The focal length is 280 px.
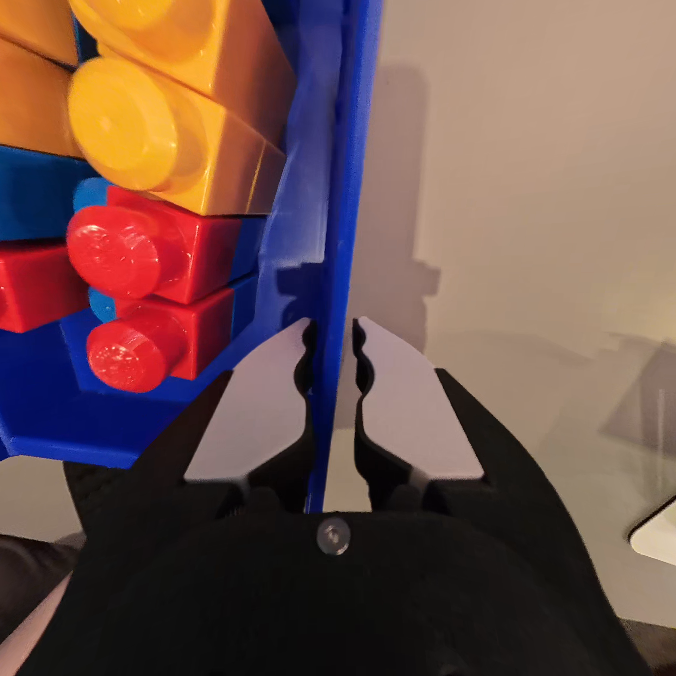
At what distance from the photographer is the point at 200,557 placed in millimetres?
47

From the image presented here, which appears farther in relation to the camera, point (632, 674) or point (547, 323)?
point (547, 323)

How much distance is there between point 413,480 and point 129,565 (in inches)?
2.21

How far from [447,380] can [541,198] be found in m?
0.132

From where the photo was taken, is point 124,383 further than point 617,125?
No

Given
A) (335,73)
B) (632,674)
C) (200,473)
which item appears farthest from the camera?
(335,73)

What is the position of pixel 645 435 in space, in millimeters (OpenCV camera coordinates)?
(266, 85, 245)

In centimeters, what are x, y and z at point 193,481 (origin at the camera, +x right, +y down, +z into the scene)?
(-3.2, 3.2, 6.3)

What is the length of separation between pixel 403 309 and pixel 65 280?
0.578 feet

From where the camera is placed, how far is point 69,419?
199 millimetres

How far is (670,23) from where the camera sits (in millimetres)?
124

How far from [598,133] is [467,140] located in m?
0.063

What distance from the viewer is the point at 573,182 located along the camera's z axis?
0.150 meters

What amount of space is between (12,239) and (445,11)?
0.204 meters

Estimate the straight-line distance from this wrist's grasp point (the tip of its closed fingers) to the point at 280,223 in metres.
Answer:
0.071

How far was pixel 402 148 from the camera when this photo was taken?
0.149m

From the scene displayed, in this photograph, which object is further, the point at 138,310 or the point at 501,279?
the point at 501,279

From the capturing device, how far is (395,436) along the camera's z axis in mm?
73

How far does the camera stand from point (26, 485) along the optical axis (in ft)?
0.926

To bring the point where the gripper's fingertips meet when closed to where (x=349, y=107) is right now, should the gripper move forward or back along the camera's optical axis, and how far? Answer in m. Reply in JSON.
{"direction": "back", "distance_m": 0.067}

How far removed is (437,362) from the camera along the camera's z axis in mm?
197

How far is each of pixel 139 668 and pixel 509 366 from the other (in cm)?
21.4

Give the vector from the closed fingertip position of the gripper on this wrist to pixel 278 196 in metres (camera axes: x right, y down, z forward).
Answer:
(-0.032, -0.073, 0.014)

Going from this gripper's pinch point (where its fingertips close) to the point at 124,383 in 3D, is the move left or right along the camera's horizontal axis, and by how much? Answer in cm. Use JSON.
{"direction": "left", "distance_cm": 7.2}

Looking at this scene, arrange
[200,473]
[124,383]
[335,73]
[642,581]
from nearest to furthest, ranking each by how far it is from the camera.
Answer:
[200,473] < [124,383] < [335,73] < [642,581]

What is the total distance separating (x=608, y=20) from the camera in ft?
0.410

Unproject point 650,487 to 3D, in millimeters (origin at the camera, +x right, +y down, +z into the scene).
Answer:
(297, 142, 269)
